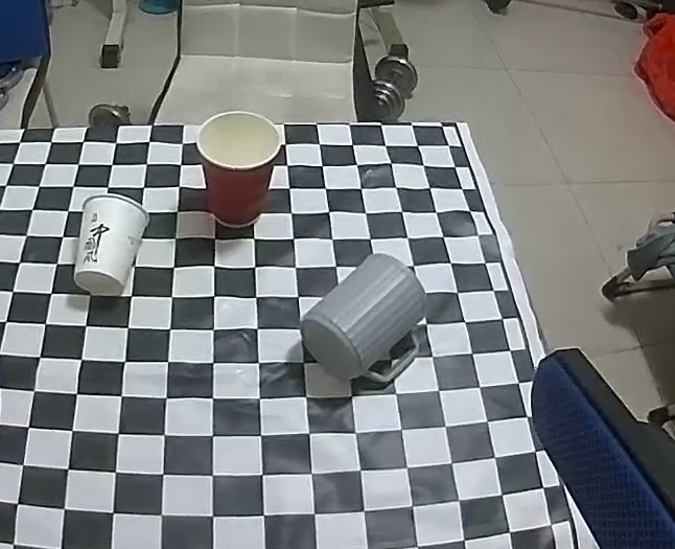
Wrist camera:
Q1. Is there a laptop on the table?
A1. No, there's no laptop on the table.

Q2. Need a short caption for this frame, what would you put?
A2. Cups and a tipped mug on checks

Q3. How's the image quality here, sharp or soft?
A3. It's a bit soft and grainy, but the main objects are still clear.

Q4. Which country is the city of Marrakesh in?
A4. Marrakesh is in Morocco.

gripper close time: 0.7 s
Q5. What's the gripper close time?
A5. The gripper close time is 0.7 s.

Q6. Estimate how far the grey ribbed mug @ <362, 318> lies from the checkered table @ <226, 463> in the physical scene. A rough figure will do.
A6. approx 179 mm

